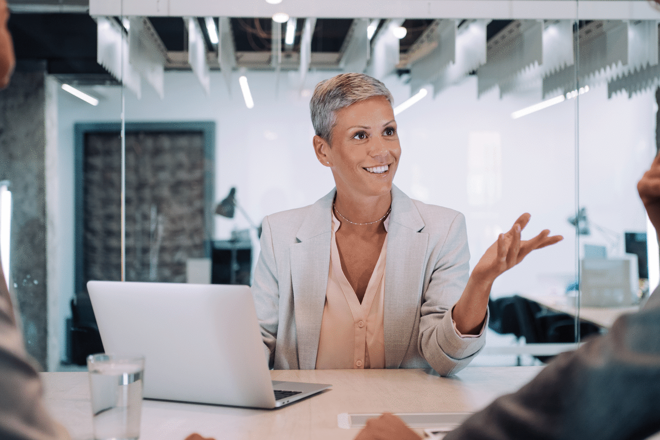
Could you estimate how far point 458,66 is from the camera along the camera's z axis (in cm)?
462

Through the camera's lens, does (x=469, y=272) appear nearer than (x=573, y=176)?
Yes

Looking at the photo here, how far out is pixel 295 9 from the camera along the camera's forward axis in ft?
12.7

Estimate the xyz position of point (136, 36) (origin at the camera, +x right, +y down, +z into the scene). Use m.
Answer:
(-1.29, -1.23, 4.48)

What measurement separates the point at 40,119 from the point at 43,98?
17 centimetres

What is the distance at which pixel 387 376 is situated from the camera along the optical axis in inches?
74.5

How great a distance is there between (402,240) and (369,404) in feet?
2.68

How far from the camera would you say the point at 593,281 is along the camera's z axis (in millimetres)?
4827

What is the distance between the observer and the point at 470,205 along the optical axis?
4.73 m

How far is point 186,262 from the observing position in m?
4.92

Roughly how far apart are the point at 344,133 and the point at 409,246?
0.49 m

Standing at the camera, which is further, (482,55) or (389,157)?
(482,55)

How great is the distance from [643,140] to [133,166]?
3772 millimetres

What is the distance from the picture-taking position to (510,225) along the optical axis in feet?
15.5

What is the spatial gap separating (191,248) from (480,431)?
13.9 feet

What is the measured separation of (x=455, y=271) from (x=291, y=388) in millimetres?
784

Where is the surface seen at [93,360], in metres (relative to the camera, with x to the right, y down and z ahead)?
(-0.42, 0.25, 1.20)

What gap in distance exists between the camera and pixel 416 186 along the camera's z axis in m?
4.73

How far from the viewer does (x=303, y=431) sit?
4.33 ft

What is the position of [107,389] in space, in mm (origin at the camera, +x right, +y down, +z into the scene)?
(-392, 300, 1190)

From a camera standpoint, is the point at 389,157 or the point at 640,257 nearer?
the point at 389,157
